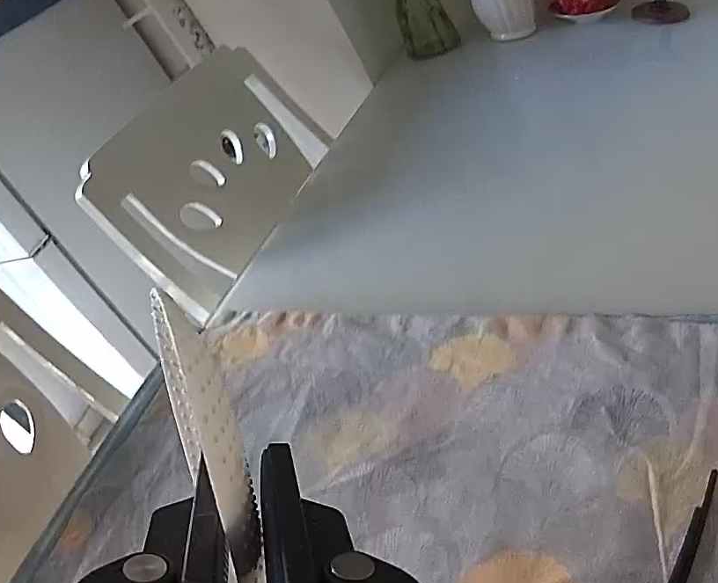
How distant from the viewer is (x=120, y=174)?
0.578m

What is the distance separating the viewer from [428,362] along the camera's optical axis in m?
0.353

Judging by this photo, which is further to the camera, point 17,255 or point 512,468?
point 17,255

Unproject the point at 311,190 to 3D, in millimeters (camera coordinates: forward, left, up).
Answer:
(634, 54, 120)

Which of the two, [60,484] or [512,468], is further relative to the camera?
[60,484]

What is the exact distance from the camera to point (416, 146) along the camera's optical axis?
606mm

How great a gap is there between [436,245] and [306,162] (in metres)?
0.408

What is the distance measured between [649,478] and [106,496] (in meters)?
0.372

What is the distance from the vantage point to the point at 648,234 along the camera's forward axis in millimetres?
362

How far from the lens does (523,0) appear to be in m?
0.699

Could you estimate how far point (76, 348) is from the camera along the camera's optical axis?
1.133m

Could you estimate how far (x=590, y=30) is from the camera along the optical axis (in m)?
0.674

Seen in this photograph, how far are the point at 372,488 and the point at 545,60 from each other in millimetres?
602

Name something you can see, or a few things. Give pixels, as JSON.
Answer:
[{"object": "white dimpled plastic rice paddle", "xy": [208, 440]}]

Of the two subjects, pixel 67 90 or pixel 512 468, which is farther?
pixel 67 90

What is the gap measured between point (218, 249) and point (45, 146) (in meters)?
0.559

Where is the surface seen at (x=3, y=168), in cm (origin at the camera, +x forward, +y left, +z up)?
(84.8, 65.7, 24.9)

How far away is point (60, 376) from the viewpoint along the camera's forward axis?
1.656ft
